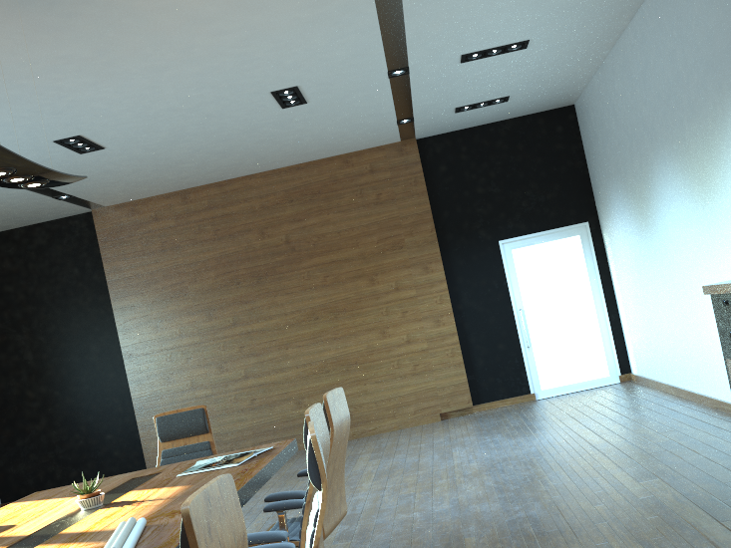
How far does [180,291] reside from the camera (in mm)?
11846

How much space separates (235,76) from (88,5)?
6.80ft

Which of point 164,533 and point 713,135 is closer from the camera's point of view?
point 164,533

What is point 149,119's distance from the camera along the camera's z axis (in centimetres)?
832

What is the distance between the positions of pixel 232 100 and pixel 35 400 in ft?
19.6

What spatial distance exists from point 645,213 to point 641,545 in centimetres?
534

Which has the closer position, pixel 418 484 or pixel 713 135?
pixel 713 135

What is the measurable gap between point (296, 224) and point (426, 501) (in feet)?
18.9

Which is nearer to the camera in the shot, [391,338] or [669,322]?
[669,322]

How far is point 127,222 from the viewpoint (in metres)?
11.9

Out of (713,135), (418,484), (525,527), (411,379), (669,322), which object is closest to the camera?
(525,527)

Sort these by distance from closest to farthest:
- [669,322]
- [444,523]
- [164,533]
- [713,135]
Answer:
1. [164,533]
2. [444,523]
3. [713,135]
4. [669,322]

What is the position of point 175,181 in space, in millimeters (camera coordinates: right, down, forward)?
(-2399, -1157, 11316)

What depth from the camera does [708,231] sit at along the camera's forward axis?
7321 mm

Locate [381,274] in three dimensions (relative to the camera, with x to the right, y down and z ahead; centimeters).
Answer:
(21, 1, 1165)

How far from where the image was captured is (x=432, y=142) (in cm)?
1179

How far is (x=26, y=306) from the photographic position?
12100 mm

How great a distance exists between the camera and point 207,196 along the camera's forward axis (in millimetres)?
11877

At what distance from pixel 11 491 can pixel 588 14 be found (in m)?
9.51

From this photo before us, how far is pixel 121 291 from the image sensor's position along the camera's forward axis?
1191cm

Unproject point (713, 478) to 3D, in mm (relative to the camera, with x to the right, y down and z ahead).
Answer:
(2227, 1309, 5519)

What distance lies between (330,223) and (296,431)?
279 centimetres

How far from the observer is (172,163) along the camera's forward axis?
1030 cm
